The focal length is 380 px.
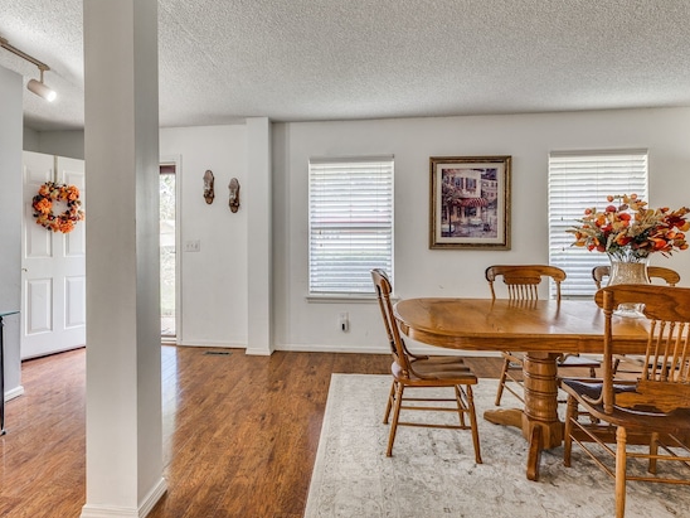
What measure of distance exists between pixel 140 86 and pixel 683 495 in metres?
2.92

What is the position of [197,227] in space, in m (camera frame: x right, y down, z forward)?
(-1.63, -0.35, 4.18)

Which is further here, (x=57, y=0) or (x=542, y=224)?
(x=542, y=224)

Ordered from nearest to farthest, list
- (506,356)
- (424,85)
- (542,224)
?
(506,356), (424,85), (542,224)

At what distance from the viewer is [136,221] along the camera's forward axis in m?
1.50

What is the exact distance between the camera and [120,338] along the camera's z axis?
1.51 meters

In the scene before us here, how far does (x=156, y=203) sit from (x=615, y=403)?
2128 millimetres

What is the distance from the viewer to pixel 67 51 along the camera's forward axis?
8.10 feet

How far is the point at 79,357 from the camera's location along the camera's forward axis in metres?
3.77

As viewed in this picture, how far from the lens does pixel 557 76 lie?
2960 mm

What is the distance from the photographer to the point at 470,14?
2.15m

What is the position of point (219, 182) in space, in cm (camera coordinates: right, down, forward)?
(-137, -84, 414)

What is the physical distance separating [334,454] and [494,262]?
260 centimetres

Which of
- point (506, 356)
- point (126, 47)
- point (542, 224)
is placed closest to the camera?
point (126, 47)

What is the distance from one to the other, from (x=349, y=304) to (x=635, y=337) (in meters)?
2.68

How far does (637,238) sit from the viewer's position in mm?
2022

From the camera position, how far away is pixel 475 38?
2402 millimetres

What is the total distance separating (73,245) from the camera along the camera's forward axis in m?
3.94

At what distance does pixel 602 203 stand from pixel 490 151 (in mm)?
1185

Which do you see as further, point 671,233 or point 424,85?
point 424,85

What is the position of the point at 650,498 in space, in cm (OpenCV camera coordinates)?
(134, 105, 175)

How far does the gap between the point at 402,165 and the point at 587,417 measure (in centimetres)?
262

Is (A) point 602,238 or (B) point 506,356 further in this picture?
(B) point 506,356
